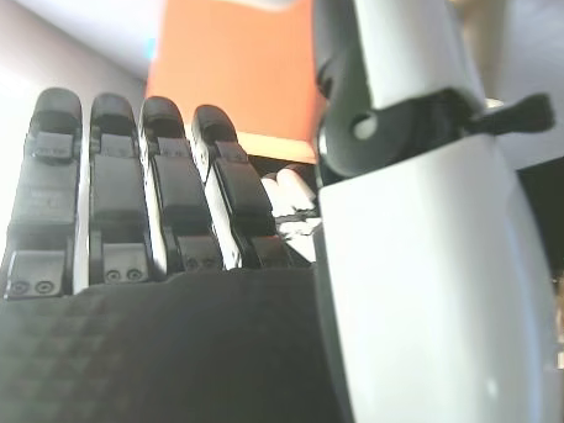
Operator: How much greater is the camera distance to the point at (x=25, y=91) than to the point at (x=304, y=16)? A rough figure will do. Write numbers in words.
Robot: Twenty centimetres.
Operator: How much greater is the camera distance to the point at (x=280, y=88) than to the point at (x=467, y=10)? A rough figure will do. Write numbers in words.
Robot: Four centimetres.
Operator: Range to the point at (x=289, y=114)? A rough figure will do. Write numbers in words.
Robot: Twenty-one centimetres.
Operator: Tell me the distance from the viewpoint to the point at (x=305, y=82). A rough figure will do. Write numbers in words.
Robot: Twenty-two centimetres.
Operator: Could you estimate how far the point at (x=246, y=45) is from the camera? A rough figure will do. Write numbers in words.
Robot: Twenty-two centimetres.
